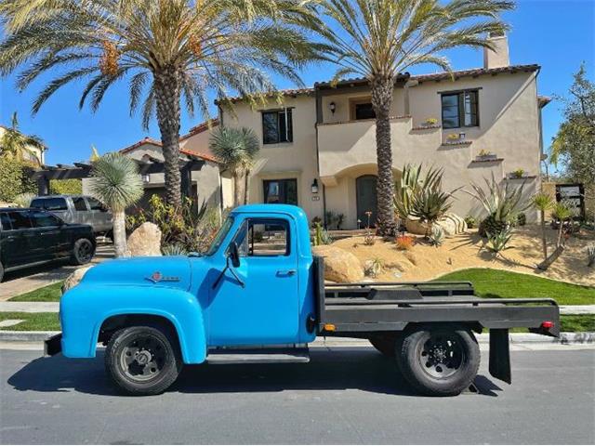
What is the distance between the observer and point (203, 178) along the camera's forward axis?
21.1 meters

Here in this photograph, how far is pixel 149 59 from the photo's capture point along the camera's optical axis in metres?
12.9

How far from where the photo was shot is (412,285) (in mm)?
6719

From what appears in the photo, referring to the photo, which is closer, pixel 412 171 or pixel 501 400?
pixel 501 400

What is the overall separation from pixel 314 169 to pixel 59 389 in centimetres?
1699

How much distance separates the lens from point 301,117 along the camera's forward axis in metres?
21.8

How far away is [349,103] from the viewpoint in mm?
21500

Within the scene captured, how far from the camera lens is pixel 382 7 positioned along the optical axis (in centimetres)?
1355

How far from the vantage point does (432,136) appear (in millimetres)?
19062

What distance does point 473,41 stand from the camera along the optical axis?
16.2 meters

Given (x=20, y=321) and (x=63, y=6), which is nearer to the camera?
(x=20, y=321)

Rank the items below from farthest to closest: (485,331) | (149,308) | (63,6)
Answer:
(63,6)
(485,331)
(149,308)

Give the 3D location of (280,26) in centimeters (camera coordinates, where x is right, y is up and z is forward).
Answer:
(-45, 516, 1323)

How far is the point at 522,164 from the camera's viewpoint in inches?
781

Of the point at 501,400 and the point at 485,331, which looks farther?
the point at 485,331

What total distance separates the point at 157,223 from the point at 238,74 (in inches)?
201

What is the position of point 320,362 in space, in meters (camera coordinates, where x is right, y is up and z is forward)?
(0.31, -1.87, 6.75)

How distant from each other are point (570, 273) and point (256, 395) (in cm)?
1071

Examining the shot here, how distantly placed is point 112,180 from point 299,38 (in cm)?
626

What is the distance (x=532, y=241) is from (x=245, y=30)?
10081mm

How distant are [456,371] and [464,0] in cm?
1268

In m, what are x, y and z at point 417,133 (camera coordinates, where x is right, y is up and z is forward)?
(4.58, 3.41, 19.17)

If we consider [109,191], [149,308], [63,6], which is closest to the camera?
[149,308]
